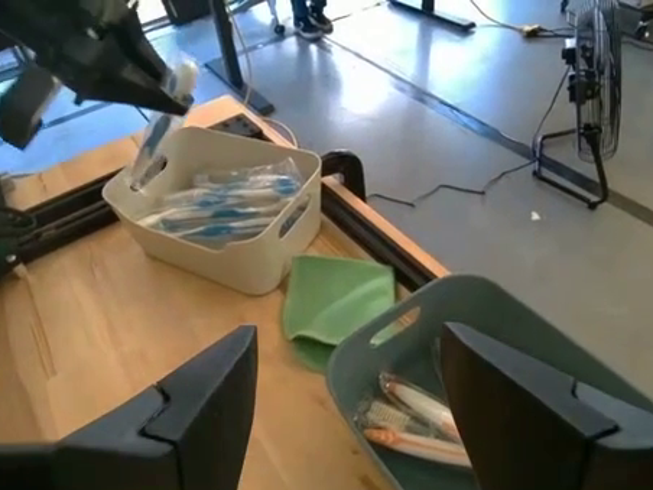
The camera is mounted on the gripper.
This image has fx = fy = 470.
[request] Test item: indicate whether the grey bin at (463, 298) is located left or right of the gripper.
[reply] Right, I think.
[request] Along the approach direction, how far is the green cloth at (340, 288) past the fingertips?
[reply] Estimated 29.5 centimeters.
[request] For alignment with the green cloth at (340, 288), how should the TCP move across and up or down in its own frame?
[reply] Move 1.5 centimeters to the right and 11.9 centimeters down.
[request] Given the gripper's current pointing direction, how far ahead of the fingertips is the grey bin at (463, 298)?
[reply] 21.7 centimeters along the approach axis.
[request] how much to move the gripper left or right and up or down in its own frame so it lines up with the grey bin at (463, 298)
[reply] The in-plane displacement from the gripper axis to the grey bin at (463, 298) amounts to 10.1 centimeters to the right and 9.2 centimeters down.
